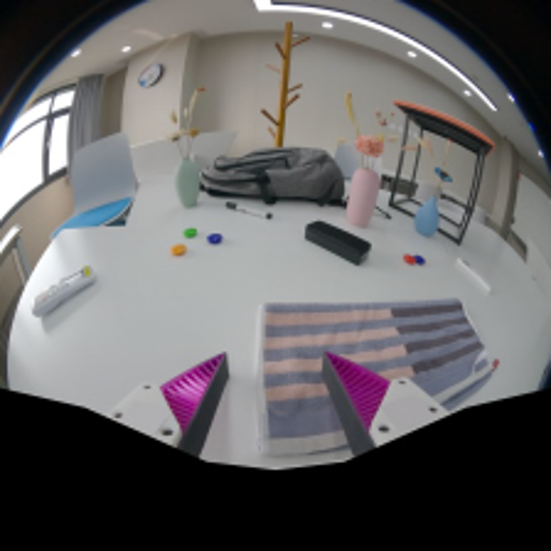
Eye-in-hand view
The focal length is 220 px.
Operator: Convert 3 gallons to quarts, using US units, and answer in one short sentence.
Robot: 3 US gallons equal 12 quarts.
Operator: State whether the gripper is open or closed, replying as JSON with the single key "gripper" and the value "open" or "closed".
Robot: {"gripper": "open"}
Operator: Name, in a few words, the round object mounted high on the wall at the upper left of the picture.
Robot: A wall clock.
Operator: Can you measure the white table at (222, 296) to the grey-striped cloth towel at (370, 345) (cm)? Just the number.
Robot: 19.9
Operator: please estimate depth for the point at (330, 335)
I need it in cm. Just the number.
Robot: 23.5
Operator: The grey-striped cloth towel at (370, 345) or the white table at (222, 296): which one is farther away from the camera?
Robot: white table
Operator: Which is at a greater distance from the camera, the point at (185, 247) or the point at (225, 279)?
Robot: point at (185, 247)
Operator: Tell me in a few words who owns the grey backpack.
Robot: Can't tell from the photo.
